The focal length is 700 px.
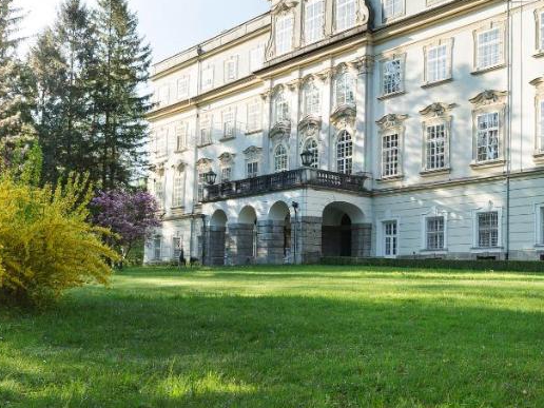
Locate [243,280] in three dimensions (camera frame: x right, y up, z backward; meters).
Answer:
(-0.73, -1.98, -18.42)

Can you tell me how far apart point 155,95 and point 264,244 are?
25.6m

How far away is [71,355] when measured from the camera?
23.4ft

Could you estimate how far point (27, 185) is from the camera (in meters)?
10.5

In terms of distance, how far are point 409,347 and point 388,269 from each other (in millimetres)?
18050

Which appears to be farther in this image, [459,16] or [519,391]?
[459,16]

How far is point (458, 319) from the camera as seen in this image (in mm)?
9596

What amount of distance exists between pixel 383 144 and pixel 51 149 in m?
19.9

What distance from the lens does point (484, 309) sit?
430 inches

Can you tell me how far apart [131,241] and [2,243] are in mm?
36201

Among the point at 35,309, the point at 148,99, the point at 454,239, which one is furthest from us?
the point at 148,99

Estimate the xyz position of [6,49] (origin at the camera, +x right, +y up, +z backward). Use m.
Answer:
(-15.84, 9.34, -42.59)

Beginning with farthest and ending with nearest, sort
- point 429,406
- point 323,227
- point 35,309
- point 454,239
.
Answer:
point 323,227 → point 454,239 → point 35,309 → point 429,406

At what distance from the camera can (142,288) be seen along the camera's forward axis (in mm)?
15247

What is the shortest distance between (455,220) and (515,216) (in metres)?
3.15

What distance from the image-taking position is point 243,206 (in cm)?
4024

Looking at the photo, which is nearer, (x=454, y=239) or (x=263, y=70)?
(x=454, y=239)

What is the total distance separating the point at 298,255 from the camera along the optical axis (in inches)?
1374

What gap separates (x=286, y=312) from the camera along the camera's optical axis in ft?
34.5

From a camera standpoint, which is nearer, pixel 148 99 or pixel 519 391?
pixel 519 391

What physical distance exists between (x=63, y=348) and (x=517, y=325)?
556 cm

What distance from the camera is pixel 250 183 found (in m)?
39.4

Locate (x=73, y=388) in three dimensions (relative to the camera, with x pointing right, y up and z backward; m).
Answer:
(-1.52, -1.42, -5.57)
